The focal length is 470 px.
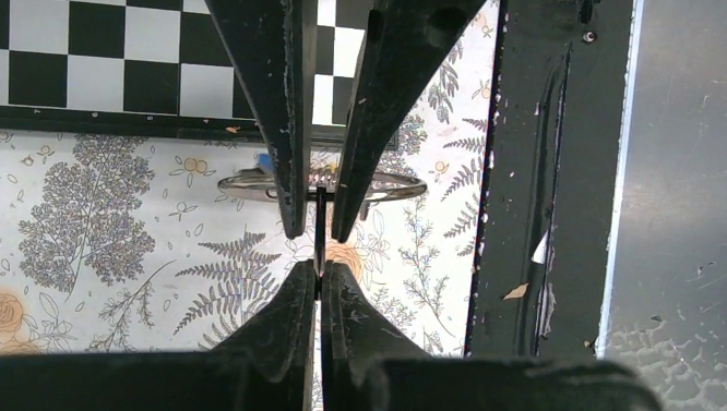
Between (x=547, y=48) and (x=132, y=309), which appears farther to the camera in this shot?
(x=547, y=48)

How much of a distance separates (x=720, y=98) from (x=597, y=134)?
0.442ft

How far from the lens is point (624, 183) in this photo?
16.73 inches

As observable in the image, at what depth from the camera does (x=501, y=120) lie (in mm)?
396

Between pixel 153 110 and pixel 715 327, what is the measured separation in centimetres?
52.0

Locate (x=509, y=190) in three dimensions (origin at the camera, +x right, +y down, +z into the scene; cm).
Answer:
(12.0, -1.2, 39.9)

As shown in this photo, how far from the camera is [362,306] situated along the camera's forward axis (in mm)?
101

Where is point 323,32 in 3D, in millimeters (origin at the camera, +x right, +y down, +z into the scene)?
(-29, -125, 340)

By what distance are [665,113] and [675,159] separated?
42mm

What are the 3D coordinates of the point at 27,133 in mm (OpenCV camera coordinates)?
(-233, -50, 308)

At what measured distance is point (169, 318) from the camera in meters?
0.332

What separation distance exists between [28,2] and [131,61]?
7.3 cm

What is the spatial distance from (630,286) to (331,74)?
0.319 m

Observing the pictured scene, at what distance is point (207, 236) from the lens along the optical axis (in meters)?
0.339

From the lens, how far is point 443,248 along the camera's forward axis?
0.385 m

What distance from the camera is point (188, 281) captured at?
33.6 centimetres

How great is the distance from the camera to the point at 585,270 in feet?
1.361

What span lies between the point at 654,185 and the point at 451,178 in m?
0.193

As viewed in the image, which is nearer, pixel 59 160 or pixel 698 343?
pixel 59 160

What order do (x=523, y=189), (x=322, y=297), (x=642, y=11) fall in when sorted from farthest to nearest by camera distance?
(x=642, y=11), (x=523, y=189), (x=322, y=297)

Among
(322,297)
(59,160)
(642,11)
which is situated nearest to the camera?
(322,297)

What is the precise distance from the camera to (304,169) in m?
0.124

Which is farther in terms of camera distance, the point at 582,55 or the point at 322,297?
the point at 582,55
